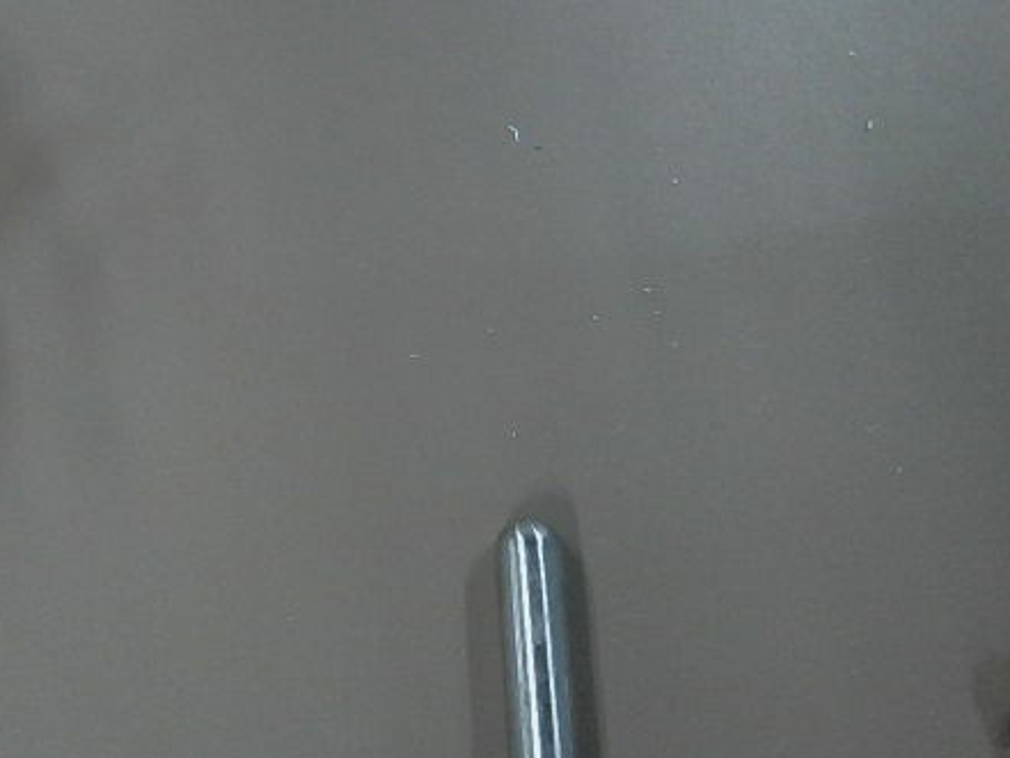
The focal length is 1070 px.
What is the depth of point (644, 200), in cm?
43.5
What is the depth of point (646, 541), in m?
0.40
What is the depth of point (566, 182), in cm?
43.4
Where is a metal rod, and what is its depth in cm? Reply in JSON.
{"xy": [537, 630], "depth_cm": 37.6}
